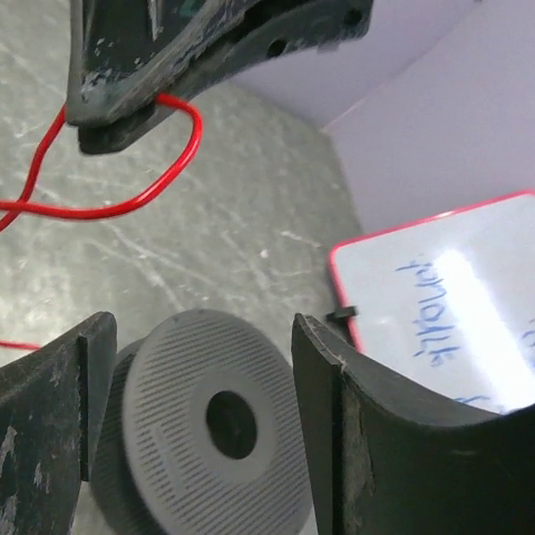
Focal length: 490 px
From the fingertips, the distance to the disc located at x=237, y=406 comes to 28.7 cm.
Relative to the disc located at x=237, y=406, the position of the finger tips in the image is higher.
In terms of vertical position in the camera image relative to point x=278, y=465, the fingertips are further up.
